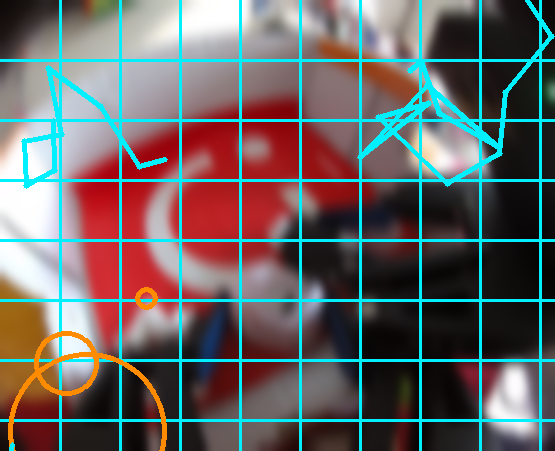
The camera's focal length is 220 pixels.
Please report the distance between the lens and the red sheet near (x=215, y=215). 0.155 meters or so.
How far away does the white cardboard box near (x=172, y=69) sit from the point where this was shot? The white cardboard box near (x=172, y=69) sits about 0.131 meters away.
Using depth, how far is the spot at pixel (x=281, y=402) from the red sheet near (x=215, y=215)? About 0.131 meters.
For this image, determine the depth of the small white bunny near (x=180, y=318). Maybe 0.109 meters.
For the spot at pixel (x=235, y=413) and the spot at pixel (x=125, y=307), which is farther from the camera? The spot at pixel (x=125, y=307), I'd say.
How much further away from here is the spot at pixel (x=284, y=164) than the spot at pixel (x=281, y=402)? Roughly 0.107 meters.
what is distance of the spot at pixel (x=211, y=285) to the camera 0.130 meters or so.
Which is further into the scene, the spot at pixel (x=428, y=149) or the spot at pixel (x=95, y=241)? It's the spot at pixel (x=428, y=149).
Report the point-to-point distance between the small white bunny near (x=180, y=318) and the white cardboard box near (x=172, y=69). It's about 0.192 meters.
